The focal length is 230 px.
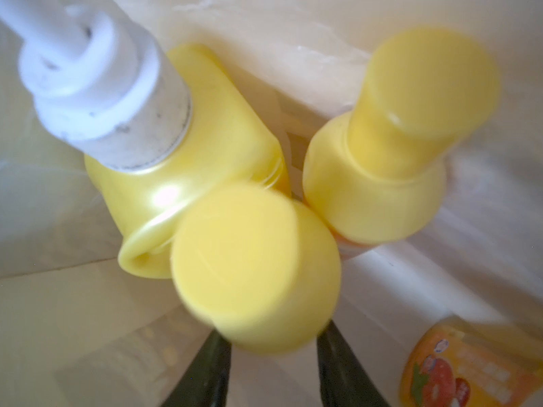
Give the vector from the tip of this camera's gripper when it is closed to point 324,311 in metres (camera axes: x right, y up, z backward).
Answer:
(0.014, 0.021, 0.029)

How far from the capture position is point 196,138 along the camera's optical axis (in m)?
0.07

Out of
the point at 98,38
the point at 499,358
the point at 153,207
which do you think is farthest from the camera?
the point at 499,358

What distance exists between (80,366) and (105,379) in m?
0.01

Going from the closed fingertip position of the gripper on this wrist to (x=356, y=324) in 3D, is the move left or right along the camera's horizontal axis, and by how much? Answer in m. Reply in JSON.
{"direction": "right", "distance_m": 0.092}

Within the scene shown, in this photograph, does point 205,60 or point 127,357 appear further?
point 127,357

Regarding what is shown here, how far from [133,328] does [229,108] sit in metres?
0.14

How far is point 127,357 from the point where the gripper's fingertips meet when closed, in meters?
0.09

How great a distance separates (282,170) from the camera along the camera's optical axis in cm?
9.3

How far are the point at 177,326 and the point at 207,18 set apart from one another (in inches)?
7.00

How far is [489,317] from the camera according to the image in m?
0.19

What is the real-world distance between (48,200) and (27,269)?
0.140ft

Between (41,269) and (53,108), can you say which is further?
(41,269)

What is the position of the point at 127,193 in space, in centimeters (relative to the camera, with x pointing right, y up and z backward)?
(-5.0, 0.3, -7.9)

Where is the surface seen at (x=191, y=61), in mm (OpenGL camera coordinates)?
(-29, 49, -84)

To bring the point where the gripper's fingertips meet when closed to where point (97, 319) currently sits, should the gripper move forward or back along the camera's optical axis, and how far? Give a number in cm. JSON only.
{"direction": "forward", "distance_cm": 3.4}

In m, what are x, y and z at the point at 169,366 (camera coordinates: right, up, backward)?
(-0.063, -0.094, -0.143)

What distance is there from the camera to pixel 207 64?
0.09m

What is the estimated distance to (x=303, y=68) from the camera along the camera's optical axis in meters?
0.08

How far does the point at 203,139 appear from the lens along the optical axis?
2.95 inches

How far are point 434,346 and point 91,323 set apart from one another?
274mm

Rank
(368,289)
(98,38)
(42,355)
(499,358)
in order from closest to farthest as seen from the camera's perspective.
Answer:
(98,38) < (42,355) < (499,358) < (368,289)

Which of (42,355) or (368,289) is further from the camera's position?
(368,289)

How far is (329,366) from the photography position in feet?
0.24

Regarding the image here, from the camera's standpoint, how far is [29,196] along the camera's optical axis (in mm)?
95

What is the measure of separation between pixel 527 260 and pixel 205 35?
6.44 inches

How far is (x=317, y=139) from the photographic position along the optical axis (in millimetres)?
85
